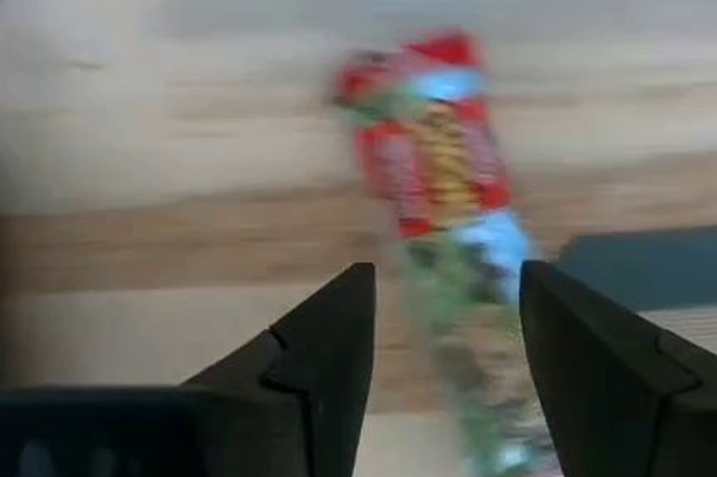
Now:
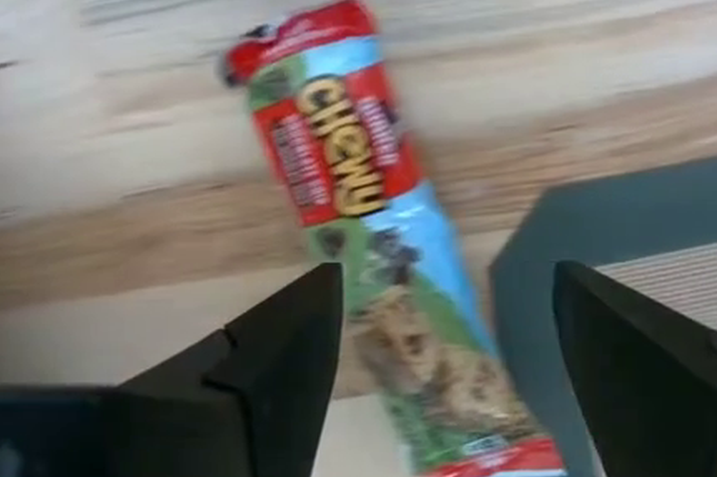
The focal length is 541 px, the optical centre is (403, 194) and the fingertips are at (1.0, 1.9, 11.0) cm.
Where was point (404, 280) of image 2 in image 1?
[488, 297]
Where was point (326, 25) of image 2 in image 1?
[435, 57]
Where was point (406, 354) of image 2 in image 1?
[489, 369]
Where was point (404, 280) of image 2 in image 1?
[488, 297]
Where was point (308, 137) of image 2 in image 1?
[415, 154]
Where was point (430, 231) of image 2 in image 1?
[514, 254]
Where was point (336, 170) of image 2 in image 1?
[438, 188]
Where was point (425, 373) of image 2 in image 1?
[506, 387]
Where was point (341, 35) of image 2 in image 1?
[453, 66]
